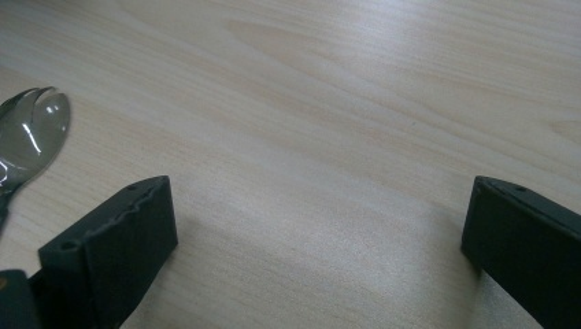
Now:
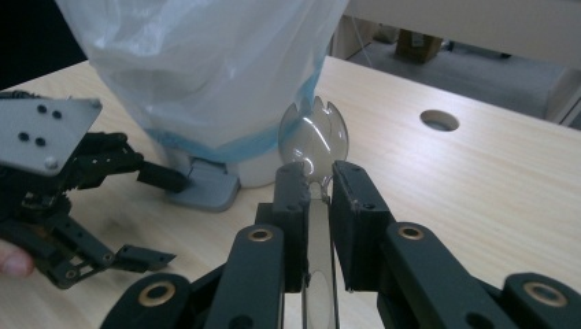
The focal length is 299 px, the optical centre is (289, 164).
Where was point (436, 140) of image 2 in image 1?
out of view
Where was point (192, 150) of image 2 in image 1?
out of view
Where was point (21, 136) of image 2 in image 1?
out of view
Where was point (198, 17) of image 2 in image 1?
out of view
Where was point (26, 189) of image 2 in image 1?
out of view
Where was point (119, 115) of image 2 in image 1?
out of view
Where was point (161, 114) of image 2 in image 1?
out of view
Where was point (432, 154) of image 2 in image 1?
out of view
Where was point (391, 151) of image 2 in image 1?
out of view
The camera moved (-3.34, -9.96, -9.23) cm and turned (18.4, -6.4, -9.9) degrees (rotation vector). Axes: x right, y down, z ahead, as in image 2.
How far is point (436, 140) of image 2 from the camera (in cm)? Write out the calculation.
In image 1: out of view, so can't triangulate
Depth by eye ≈ 36.7 cm
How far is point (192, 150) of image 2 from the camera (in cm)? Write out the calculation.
In image 1: out of view, so can't triangulate
Depth by eye ≈ 26.9 cm
